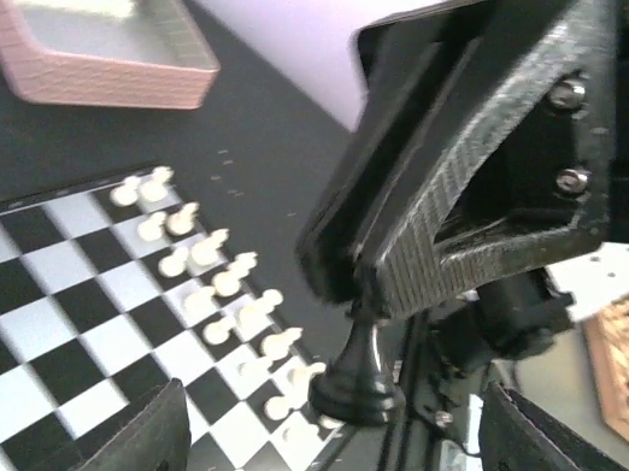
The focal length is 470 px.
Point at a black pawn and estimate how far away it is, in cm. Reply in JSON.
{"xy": [358, 374], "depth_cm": 8.6}
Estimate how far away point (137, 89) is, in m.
0.426
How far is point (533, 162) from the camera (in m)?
0.113
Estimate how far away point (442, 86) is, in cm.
11.4
